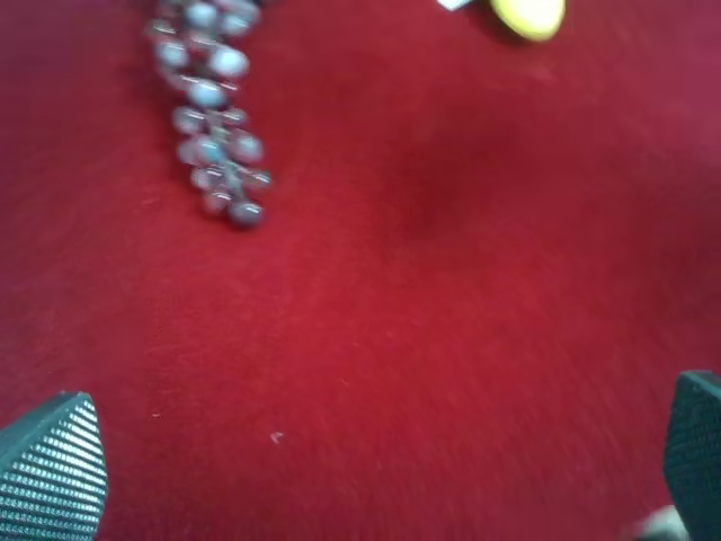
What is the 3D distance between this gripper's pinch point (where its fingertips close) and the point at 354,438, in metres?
0.253

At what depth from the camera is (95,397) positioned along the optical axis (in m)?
0.372

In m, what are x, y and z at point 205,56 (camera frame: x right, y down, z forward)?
(-0.095, -0.130, 0.416)

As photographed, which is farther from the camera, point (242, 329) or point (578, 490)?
point (242, 329)

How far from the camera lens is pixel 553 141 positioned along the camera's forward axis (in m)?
0.453

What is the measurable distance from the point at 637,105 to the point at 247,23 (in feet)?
0.861

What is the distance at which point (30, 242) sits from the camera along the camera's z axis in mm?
412

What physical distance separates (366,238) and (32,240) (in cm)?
19.9

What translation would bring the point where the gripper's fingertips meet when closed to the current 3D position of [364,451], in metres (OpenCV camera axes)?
(-0.003, 0.066, 0.242)

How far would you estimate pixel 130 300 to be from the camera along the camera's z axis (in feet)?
1.302

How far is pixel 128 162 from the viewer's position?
17.23 inches

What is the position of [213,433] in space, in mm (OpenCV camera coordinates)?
(-79, 85, 365)

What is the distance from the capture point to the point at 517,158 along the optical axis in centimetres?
44.6

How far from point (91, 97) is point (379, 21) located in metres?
0.205

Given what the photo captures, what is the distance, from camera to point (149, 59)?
0.475 m

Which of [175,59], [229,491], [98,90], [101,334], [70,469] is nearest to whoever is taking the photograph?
[70,469]

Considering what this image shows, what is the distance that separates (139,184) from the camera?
1.414 feet

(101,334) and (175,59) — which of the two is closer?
(101,334)

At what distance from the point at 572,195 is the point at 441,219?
3.37 inches

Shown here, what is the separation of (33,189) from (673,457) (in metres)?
0.410

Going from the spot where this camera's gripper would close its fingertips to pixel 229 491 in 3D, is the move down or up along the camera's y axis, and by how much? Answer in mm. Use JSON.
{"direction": "down", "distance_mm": 84}

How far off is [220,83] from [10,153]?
143 millimetres

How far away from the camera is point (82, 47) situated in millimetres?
478

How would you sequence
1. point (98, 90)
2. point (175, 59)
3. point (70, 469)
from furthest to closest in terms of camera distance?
point (98, 90) → point (175, 59) → point (70, 469)

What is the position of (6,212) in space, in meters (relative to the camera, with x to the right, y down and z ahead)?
(-0.217, -0.036, 0.421)

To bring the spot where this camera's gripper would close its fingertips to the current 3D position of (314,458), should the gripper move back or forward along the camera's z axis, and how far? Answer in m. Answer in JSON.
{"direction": "forward", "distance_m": 0.240}

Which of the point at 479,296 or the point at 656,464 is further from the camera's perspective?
the point at 479,296
